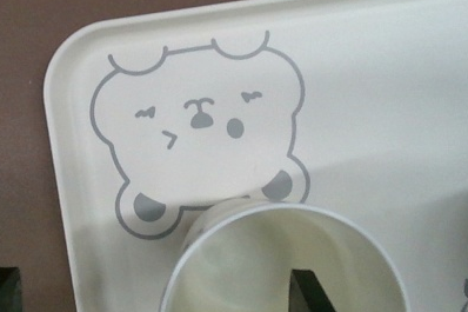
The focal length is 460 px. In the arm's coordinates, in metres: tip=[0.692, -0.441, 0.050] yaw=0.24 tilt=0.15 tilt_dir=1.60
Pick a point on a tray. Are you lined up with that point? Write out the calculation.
Tray: at (393, 104)
Where the gripper would land: (155, 294)
Offset right in the picture ≈ 0.115 m
Offset up in the picture ≈ 0.072 m
Picture right, in the arm's axes = (cos(yaw), sin(yaw)) = (cos(0.24), sin(0.24)) = (0.971, 0.238)
Picture up, in the arm's axes = (-sin(yaw), cos(yaw)) = (-0.238, 0.971)
Move = offset right × picture right + offset up × picture up = 0.115 × (0.971, 0.238) + 0.072 × (-0.238, 0.971) = (0.095, 0.097) m
New position = tip + move = (0.692, -0.441) + (0.095, 0.097) = (0.787, -0.344) m
Distance to move = √(0.095² + 0.097²) = 0.136 m
Lined up (within 0.02 m)? 0.136 ≥ 0.02, so no
